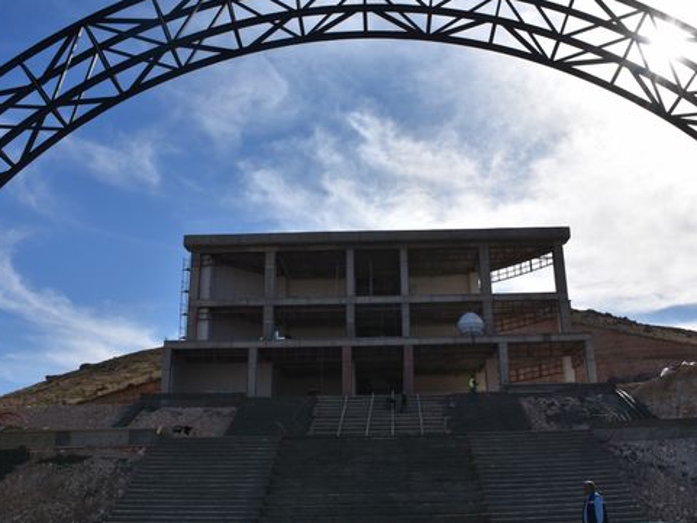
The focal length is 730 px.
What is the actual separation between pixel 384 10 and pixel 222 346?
32.6 m

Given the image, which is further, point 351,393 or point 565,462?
point 351,393

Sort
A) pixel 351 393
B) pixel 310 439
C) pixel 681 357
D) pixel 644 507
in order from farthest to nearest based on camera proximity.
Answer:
pixel 681 357
pixel 351 393
pixel 310 439
pixel 644 507

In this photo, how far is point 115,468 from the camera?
23.7 m

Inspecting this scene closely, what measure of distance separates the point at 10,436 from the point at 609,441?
67.1 feet

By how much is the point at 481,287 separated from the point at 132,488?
29.5 meters

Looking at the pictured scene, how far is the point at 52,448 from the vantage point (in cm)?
2505

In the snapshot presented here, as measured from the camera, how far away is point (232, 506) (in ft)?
67.4

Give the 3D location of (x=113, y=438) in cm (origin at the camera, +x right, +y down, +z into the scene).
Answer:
(-803, 606, 2532)

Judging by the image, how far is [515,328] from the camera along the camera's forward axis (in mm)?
52743

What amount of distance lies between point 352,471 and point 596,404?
15849 millimetres

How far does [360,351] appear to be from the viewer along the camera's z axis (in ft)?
153

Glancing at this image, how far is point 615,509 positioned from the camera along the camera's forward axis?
64.5 feet

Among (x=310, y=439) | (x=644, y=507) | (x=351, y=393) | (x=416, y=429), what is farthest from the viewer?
(x=351, y=393)

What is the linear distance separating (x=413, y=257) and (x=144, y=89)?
1382 inches

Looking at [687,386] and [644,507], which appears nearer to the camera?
[644,507]

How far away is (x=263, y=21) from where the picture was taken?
50.3 ft

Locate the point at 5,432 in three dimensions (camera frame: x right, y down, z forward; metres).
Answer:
(-11.98, 5.98, 25.96)

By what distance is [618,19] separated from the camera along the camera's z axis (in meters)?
14.7

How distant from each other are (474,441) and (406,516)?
230 inches

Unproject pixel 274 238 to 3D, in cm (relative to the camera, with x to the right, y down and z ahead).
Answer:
(-475, -149, 4722)

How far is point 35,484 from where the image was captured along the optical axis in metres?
23.0

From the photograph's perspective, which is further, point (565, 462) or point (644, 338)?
point (644, 338)
